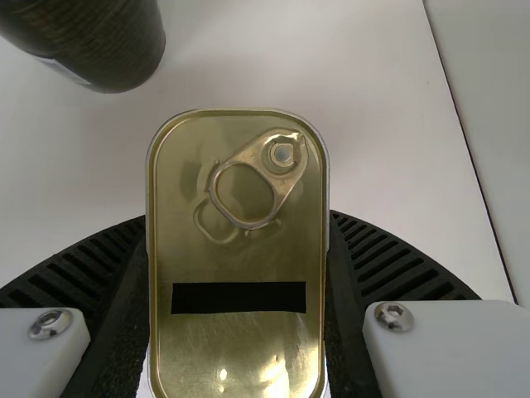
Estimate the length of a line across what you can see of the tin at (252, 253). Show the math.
Physical size ~ 5.2 cm
Edges: (148, 253), (326, 253)
Apparent size = 326 - 148 = 178 px
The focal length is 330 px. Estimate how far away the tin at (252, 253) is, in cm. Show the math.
Depth = focal length * physical size / apparent size = 330 * 5.2 / 178 = 9.6 cm
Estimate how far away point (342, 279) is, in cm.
8.2
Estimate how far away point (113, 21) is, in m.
0.124
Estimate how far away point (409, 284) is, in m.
0.077
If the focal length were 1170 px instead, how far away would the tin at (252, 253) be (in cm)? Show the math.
Depth = focal length * physical size / apparent size = 1170 * 5.2 / 178 = 34.2 cm
